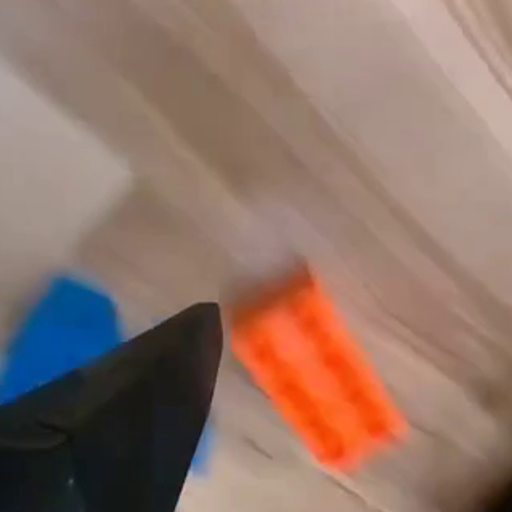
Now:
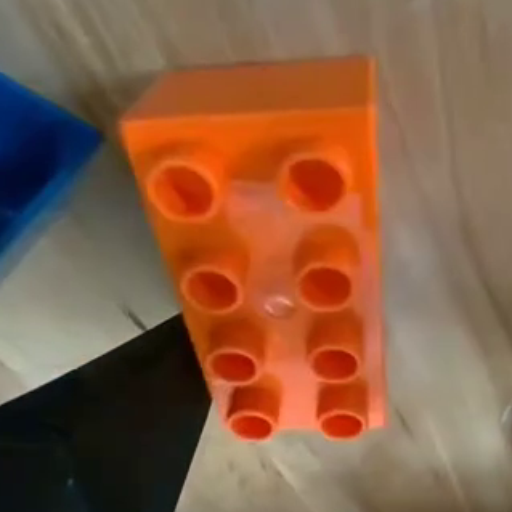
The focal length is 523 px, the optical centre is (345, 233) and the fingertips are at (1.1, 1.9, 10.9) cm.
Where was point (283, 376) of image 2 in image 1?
[338, 427]
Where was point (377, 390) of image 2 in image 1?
[392, 414]
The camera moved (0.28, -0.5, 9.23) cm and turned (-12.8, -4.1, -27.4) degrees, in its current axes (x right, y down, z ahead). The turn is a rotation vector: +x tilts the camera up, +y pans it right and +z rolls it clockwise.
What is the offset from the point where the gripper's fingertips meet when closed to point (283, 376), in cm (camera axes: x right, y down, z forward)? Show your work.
Same point in image 1: (338, 427)
Lens distortion: small
With the camera's turn undone = (338, 427) rotated by (12.8, 4.1, 27.4) degrees = (316, 291)
Disparity in y = 291 - 376 = -85 px
Pixels from centre = 291 - 233 = 58 px
Depth = (focal length * move down - pixels from centre * move ahead) / disparity = (523 * (-0.5) - 58 * 9.23) / (-85) = (-261.5 - 535.34) / (-85) = -796.84 / (-85) = 9.4 cm
Right of the camera = (x - centre x) * depth / focal length = (283 - 345) * 9.4 / 523 = -1.1 cm
Down from the camera = (y - centre y) * depth / focal length = (376 - 233) * 9.4 / 523 = 2.6 cm
Offset = (right, down, depth) - fingertips = (-1.1, 2.6, 9.4) - (1.1, 1.9, 10.9) = (-2.2, 0.7, -1.5) cm
Between the fingers? maybe
